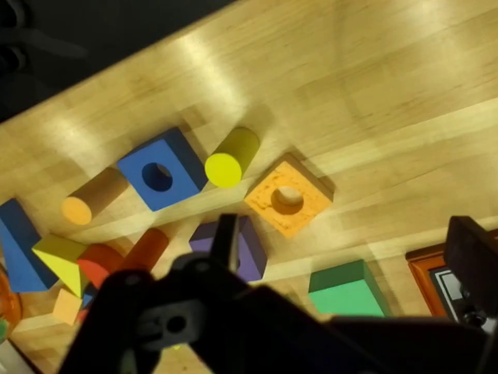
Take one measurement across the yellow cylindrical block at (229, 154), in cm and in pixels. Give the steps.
Actual size ≈ 3.6 cm
Edges: (219, 145), (246, 169)
Apparent size = √((246 - 219)² + (169 - 145)²) = 36 px
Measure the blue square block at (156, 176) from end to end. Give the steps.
Actual size ≈ 8.2 cm
Edges: (136, 191), (194, 152)
Apparent size = √((194 - 136)² + (191 - 152)²) = 70 px
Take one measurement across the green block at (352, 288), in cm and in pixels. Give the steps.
Actual size ≈ 8.5 cm
Edges: (309, 288), (378, 288)
Apparent size = 378 - 309 = 69 px
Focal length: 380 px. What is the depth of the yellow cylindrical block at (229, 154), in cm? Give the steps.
Distance from the camera = focal length · actual size / apparent size = 380 · 3.6 / 36 = 38.0 cm
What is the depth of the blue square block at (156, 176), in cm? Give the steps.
Distance from the camera = focal length · actual size / apparent size = 380 · 8.2 / 70 = 44.5 cm
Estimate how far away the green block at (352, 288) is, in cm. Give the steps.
Distance from the camera = focal length · actual size / apparent size = 380 · 8.5 / 69 = 46.8 cm
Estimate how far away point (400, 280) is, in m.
0.485
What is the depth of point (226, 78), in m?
0.401
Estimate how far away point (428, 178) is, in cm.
41.1
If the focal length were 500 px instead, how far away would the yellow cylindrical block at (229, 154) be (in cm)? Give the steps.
Distance from the camera = focal length · actual size / apparent size = 500 · 3.6 / 36 = 50.0 cm
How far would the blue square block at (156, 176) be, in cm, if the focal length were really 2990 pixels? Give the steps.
Distance from the camera = focal length · actual size / apparent size = 2990 · 8.2 / 70 = 350.3 cm
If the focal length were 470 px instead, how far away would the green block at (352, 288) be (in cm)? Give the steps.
Distance from the camera = focal length · actual size / apparent size = 470 · 8.5 / 69 = 57.9 cm
